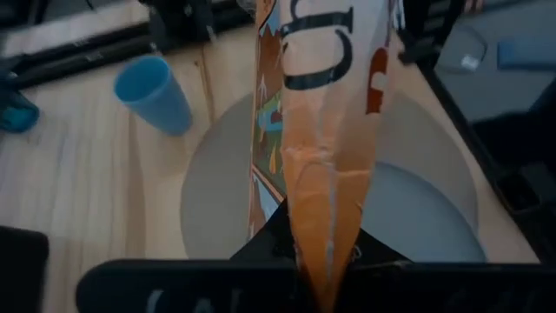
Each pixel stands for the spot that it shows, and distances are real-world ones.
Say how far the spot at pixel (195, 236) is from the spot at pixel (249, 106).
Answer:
20.8 cm
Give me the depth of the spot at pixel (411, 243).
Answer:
32.0 cm
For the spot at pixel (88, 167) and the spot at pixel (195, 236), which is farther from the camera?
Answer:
the spot at pixel (88, 167)
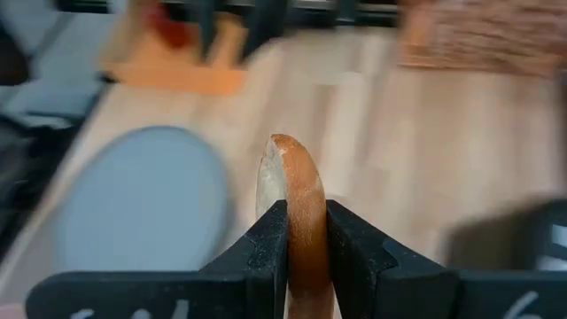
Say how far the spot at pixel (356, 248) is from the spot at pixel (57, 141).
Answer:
61.9 cm
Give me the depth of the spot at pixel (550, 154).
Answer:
35.0 cm
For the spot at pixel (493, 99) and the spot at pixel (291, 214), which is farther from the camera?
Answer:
the spot at pixel (493, 99)
